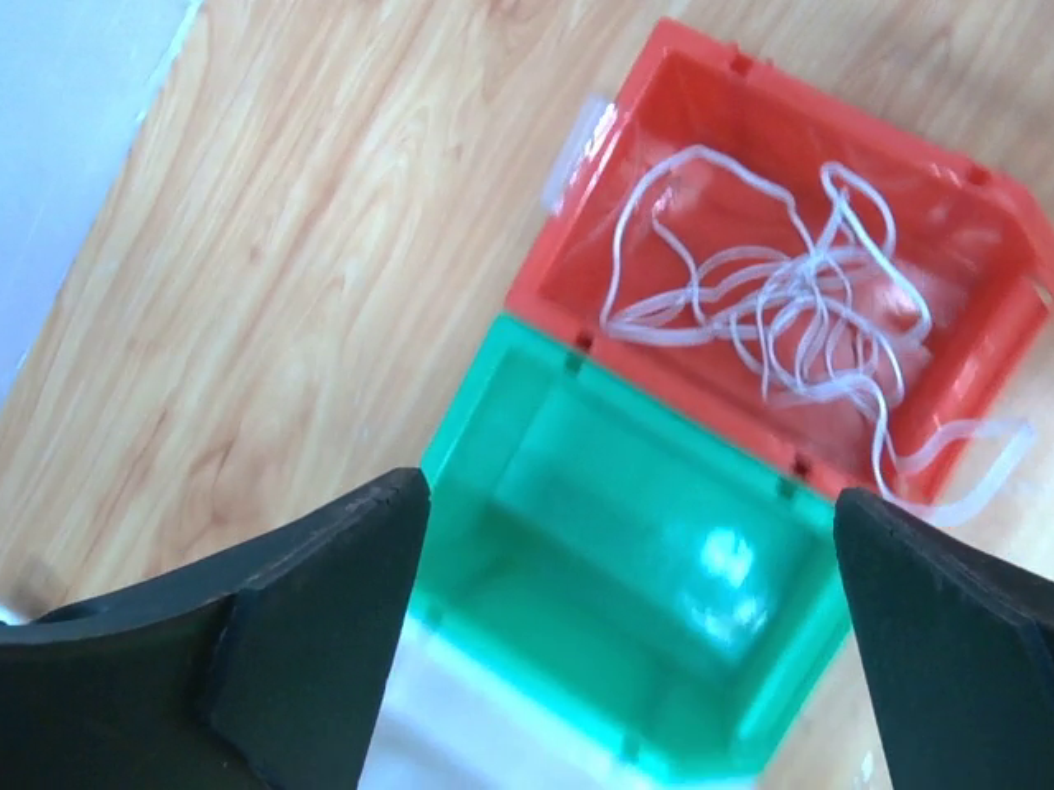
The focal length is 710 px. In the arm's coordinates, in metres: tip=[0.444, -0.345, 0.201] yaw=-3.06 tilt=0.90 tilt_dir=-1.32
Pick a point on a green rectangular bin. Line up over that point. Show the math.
Green rectangular bin: at (626, 580)
Spot straight below the gripper: (696, 459)
Gap right in the picture ≈ -0.043 m
Gap up in the picture ≈ -0.063 m
Picture right, in the arm's axes = (cos(yaw), sin(yaw)) = (cos(-3.06), sin(-3.06)) = (-0.997, -0.082)
Picture up, in the arm's axes = (-sin(yaw), cos(yaw)) = (0.082, -0.997)
Move = gap right × picture right + gap up × picture up = -0.043 × (-0.997, -0.082) + (-0.063) × (0.082, -0.997) = (0.038, 0.066) m
Goal = tip + move = (0.444, -0.345) + (0.038, 0.066) = (0.482, -0.279) m
Distance to move = √(0.038² + 0.066²) = 0.076 m
Lined up before the move (within 0.02 m)? 0.076 ≥ 0.02, so no
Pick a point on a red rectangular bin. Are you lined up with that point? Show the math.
Red rectangular bin: at (980, 254)
Spot straight below the gripper: (696, 459)
Gap right in the picture ≈ 0.103 m
Gap up in the picture ≈ 0.080 m
Picture right, in the arm's axes = (cos(yaw), sin(yaw)) = (cos(-3.06), sin(-3.06)) = (-0.997, -0.082)
Picture up, in the arm's axes = (-sin(yaw), cos(yaw)) = (0.082, -0.997)
Move = gap right × picture right + gap up × picture up = 0.103 × (-0.997, -0.082) + 0.080 × (0.082, -0.997) = (-0.096, -0.088) m
Goal = tip + move = (0.444, -0.345) + (-0.096, -0.088) = (0.348, -0.433) m
Distance to move = √((-0.096)² + (-0.088)²) = 0.130 m
Lined up (within 0.02 m)? 0.130 ≥ 0.02, so no
